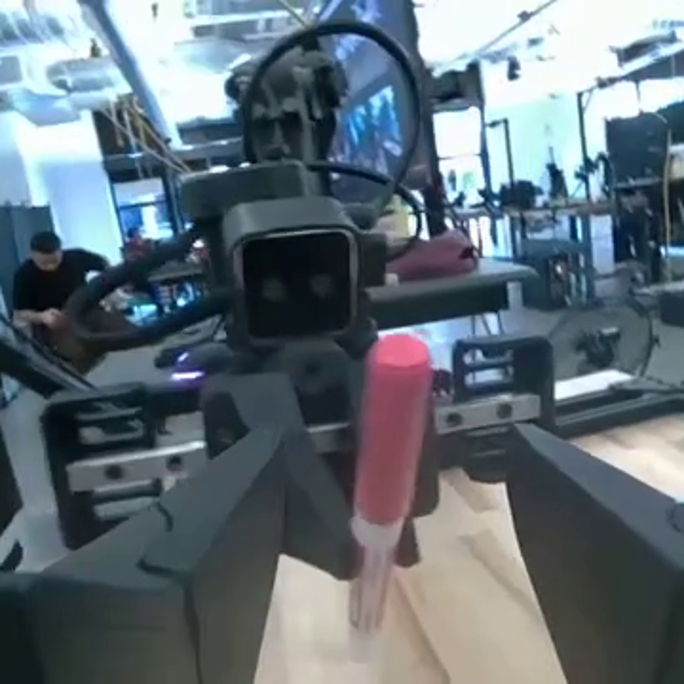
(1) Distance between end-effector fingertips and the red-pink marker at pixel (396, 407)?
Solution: About 0.8 cm.
